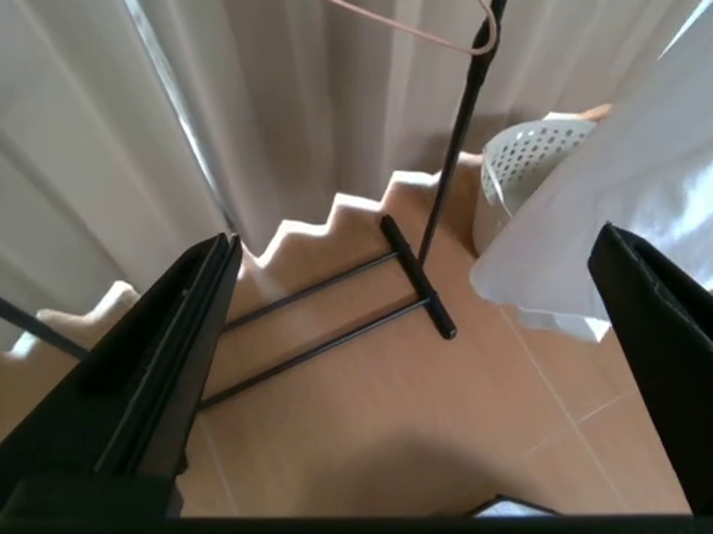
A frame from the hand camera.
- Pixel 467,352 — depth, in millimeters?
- Roughly 1272 mm.
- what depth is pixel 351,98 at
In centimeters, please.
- Roughly 106.6 cm.
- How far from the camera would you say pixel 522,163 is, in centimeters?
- Roughly 134.4 cm.
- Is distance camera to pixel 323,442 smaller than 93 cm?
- No.
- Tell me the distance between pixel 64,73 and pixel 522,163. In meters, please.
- Roughly 1.083 m.
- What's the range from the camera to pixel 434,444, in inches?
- Roughly 45.9 in.
